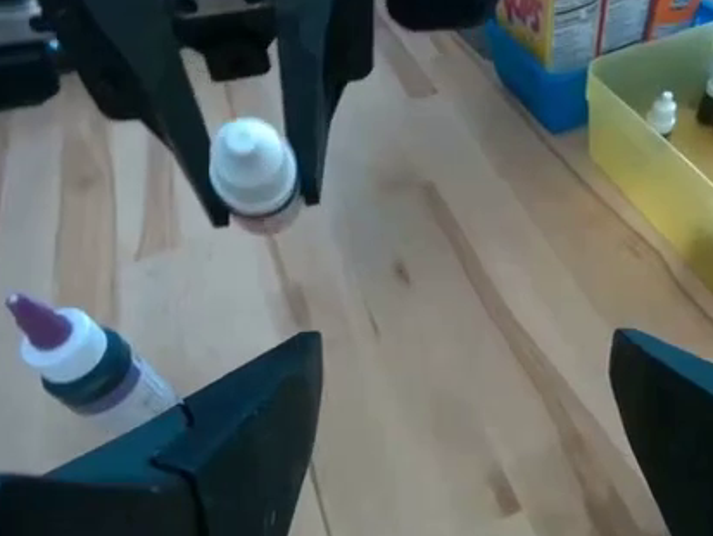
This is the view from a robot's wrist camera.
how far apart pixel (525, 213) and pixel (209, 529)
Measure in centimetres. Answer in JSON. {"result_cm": 33.1}
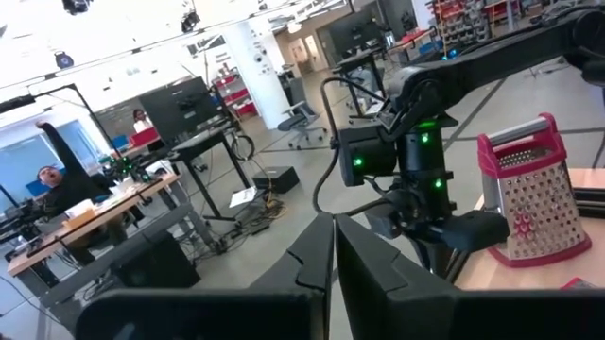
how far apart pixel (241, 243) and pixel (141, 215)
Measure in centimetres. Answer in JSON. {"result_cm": 91.8}
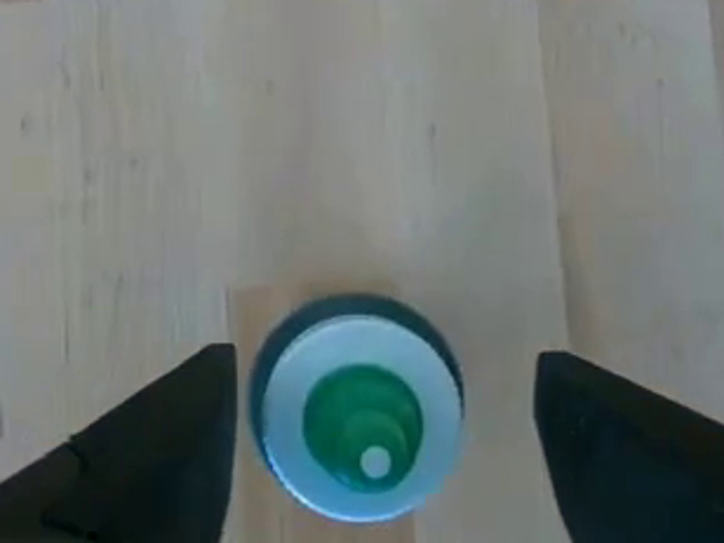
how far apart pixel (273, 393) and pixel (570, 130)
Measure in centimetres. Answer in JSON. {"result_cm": 13.2}
